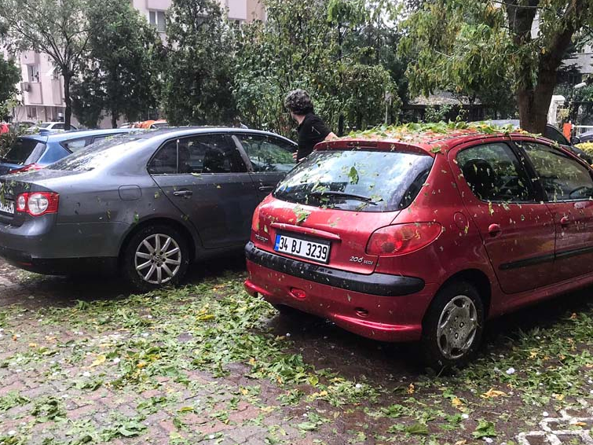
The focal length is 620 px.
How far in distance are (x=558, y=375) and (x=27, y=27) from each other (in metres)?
27.1

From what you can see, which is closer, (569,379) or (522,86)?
(569,379)

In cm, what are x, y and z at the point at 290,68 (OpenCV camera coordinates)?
(-11, -275, 1125)

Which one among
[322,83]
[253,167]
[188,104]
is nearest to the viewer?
[253,167]

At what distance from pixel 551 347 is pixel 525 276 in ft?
1.98

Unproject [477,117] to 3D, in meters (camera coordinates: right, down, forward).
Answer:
(8.43, -4.86, 28.96)

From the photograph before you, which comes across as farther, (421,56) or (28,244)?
(421,56)

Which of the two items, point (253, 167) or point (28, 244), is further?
point (253, 167)

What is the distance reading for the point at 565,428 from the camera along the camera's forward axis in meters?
3.53

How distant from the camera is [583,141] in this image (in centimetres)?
2311

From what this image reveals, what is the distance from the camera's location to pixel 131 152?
6.20 meters

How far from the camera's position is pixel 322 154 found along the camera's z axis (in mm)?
4971

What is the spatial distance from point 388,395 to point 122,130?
6078 millimetres

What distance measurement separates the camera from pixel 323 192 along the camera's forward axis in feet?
14.7

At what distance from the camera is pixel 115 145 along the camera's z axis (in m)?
6.48

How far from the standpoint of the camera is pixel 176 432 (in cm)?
349

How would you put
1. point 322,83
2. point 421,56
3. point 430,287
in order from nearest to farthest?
point 430,287 → point 421,56 → point 322,83

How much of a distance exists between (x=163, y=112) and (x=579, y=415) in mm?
20733

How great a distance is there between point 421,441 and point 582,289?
3199 millimetres

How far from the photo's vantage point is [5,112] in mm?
10897

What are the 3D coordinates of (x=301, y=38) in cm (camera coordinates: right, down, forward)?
(10, -324, 1113)

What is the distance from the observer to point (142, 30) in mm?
24684

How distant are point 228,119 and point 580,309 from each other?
17.7m
